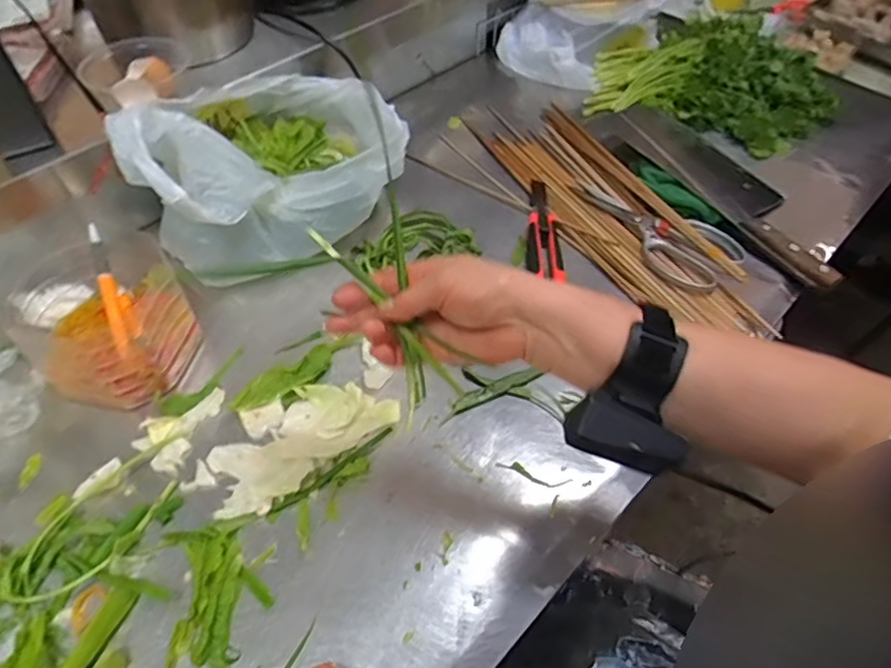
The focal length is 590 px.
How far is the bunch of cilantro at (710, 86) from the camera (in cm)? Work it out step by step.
Edges: (598, 54), (835, 112)
True span parallel to the image plane: about 37.3 cm
Apparent span = sqrt((835 - 598)^2 + (112 - 54)^2) = 244 px
Depth = focal length * true span / apparent span = 590 * 37.3 / 244 = 90.2 cm
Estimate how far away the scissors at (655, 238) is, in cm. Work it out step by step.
Edges: (580, 183), (710, 293)
True span parallel to the image plane: about 20.4 cm
Apparent span = sqrt((710 - 580)^2 + (293 - 183)^2) = 170 px
Depth = focal length * true span / apparent span = 590 * 20.4 / 170 = 70.8 cm
